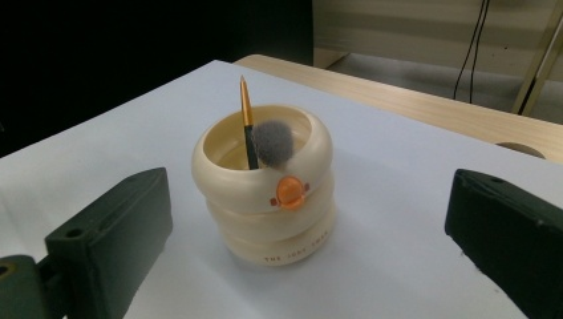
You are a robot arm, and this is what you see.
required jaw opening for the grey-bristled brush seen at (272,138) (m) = 0.021
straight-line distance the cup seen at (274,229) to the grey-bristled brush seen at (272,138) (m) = 0.072
